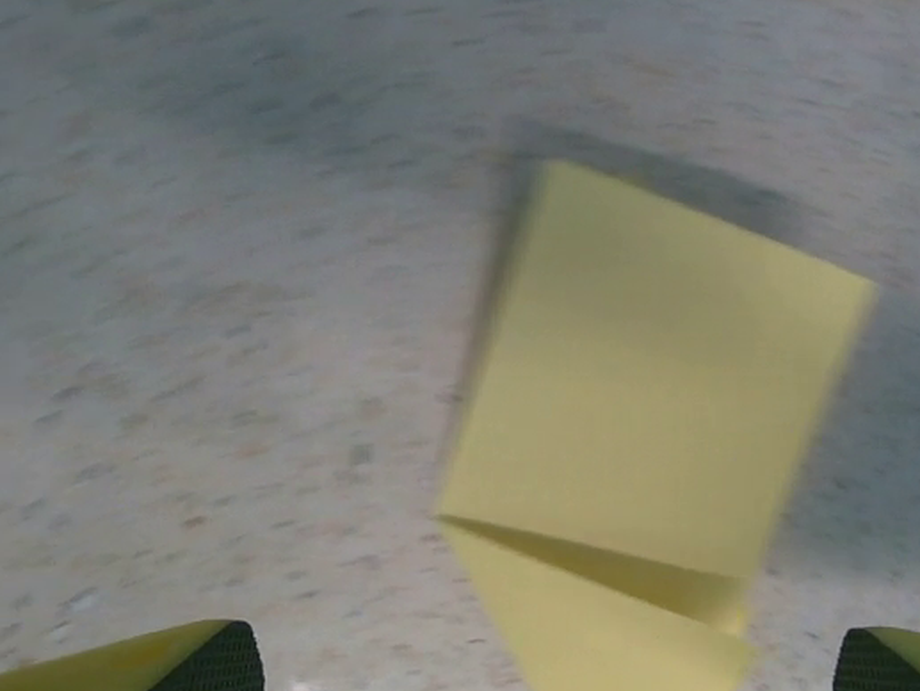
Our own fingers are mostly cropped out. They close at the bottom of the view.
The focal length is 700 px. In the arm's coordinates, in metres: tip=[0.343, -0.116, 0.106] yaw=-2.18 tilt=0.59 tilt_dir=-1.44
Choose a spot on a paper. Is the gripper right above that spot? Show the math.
Paper: at (669, 346)
Where the gripper would land: (385, 508)
Error right in the image: about 0.068 m
Error up in the image: about 0.042 m
Image right, in the arm's axes = (cos(yaw), sin(yaw)) = (cos(-2.18), sin(-2.18)) = (-0.572, -0.820)
Image up, in the arm's axes = (-sin(yaw), cos(yaw)) = (0.820, -0.572)
Move = error right * image right + error up * image up = 0.068 * (-0.572, -0.820) + 0.042 * (0.820, -0.572) = (-0.004, -0.080) m
New position = tip + move = (0.343, -0.116) + (-0.004, -0.080) = (0.339, -0.196) m
Length of the move = sqrt((-0.004)^2 + (-0.080)^2) = 0.080 m
Lined up (within 0.02 m)? 0.080 >= 0.02, so no
